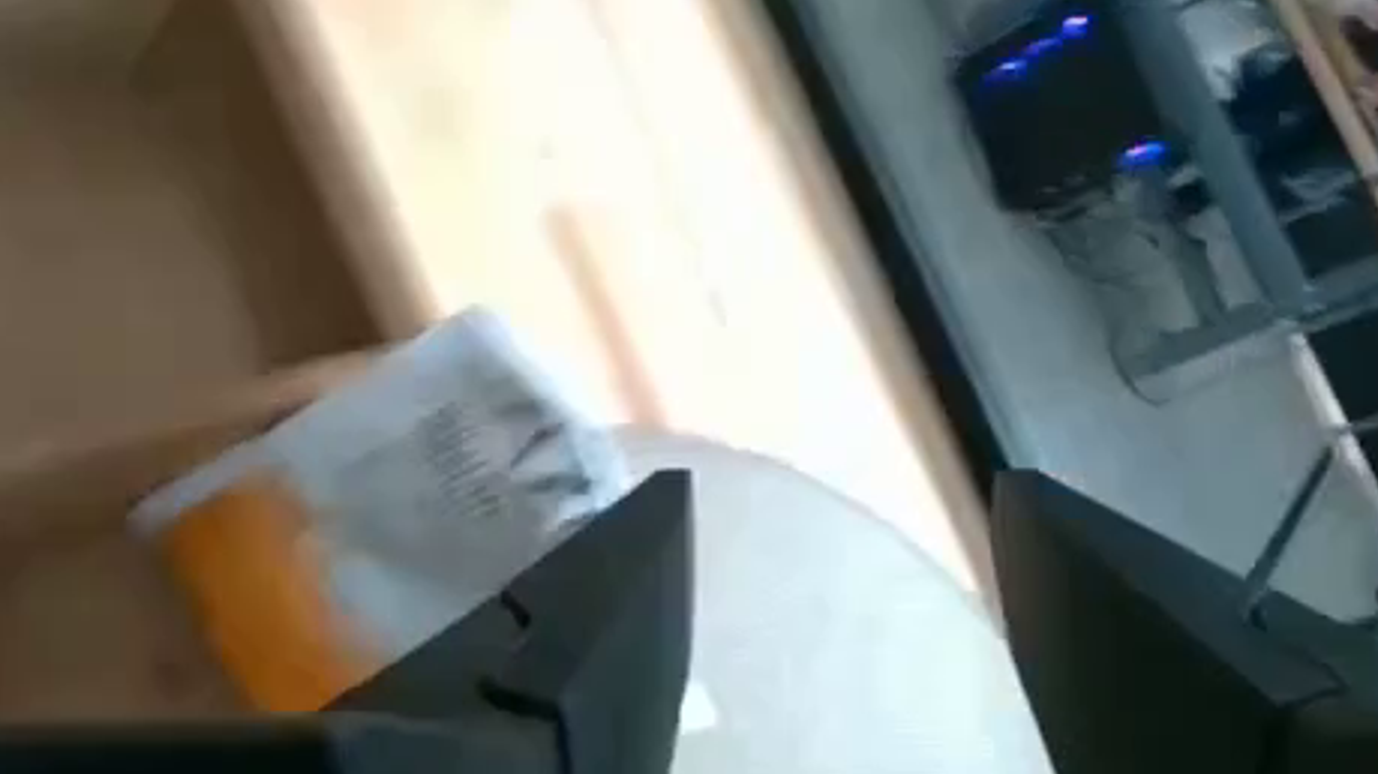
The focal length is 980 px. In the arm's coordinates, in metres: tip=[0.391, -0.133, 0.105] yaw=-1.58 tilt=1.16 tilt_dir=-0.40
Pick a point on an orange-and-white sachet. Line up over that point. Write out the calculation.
Orange-and-white sachet: at (379, 529)
Going straight down, the gripper lands at: (419, 724)
Gap right in the image ≈ -0.033 m
Gap up in the image ≈ 0.007 m
Image right, in the arm's axes = (cos(yaw), sin(yaw)) = (cos(-1.58), sin(-1.58)) = (-0.009, -1.000)
Image up, in the arm's axes = (-sin(yaw), cos(yaw)) = (1.000, -0.009)
Move = gap right × image right + gap up × image up = -0.033 × (-0.009, -1.000) + 0.007 × (1.000, -0.009) = (0.007, 0.033) m
New position = tip + move = (0.391, -0.133) + (0.007, 0.033) = (0.398, -0.100) m
Length of the move = √(0.007² + 0.033²) = 0.034 m
Lined up to begin with (within 0.02 m)? 0.034 ≥ 0.02, so no
